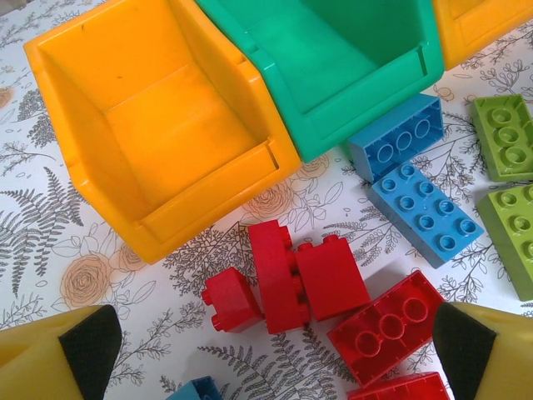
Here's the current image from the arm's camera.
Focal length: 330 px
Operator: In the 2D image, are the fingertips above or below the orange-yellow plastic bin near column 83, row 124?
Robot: below
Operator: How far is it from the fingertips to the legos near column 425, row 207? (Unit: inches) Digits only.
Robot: 5.7
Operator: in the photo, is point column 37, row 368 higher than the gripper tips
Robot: no
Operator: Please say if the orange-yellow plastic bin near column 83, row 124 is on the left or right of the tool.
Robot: left
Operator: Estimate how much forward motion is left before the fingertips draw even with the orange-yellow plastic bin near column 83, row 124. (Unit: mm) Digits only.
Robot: 153
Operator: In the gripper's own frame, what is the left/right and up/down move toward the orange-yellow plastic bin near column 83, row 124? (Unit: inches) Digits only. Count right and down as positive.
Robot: -5.1, -0.9
